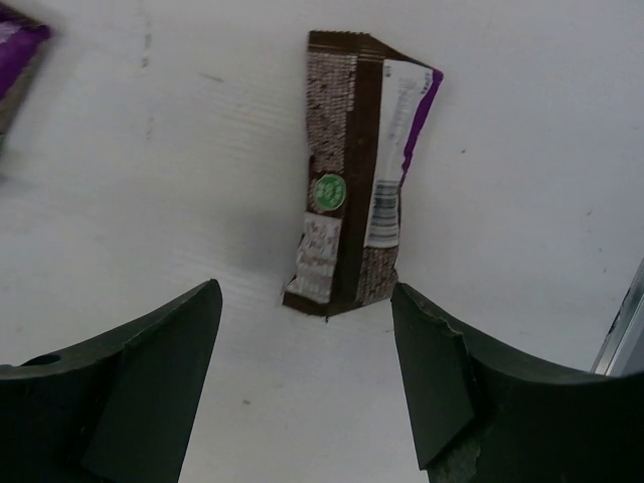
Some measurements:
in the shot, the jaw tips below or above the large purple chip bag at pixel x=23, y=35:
below
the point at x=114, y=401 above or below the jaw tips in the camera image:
below
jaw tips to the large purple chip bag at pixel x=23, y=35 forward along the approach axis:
8.6 centimeters
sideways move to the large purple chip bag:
11.7 centimeters left
